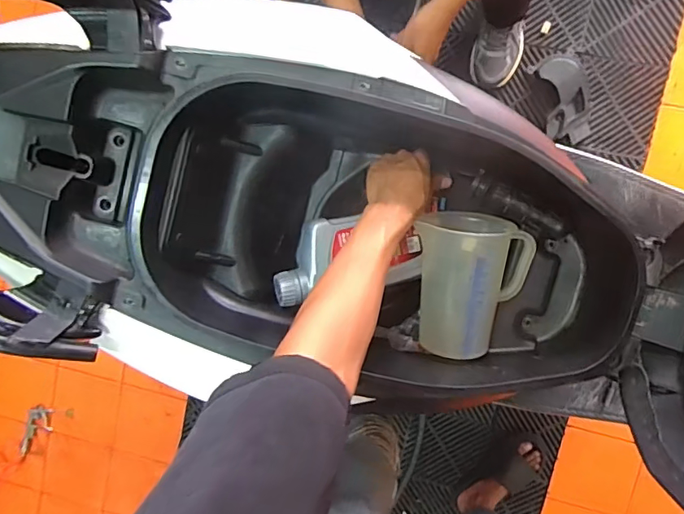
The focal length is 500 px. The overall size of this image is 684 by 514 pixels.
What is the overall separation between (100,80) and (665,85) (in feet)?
3.761

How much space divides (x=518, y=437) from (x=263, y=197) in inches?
37.91

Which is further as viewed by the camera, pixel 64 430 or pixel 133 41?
pixel 64 430

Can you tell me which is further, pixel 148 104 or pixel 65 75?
pixel 148 104

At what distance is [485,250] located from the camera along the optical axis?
585 mm

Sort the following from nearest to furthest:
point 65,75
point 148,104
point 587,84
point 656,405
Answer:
point 65,75 < point 148,104 < point 656,405 < point 587,84

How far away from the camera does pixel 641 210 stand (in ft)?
2.796

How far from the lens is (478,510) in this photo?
1119 millimetres

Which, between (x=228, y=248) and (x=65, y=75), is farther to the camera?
(x=228, y=248)

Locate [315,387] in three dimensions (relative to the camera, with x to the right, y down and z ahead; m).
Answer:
(-0.019, 0.096, 0.363)

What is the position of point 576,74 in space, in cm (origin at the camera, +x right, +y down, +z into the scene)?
(51.4, -39.7, 106.7)

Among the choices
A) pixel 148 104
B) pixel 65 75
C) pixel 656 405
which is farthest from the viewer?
pixel 656 405

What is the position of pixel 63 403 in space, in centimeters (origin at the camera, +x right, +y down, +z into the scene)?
(-76.4, 40.7, 141.8)

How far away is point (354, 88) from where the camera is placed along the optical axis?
0.526m

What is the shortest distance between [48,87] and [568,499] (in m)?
1.320

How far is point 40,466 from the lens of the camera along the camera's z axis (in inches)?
57.99

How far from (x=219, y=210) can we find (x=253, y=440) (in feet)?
1.098

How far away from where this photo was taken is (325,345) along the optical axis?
0.416 metres

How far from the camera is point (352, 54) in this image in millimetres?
544

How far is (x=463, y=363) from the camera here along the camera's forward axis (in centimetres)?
65.3

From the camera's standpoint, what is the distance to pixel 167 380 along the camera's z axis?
61.1 cm

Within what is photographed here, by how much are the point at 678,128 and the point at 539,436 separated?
31.30 inches

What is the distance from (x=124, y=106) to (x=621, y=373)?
679 mm
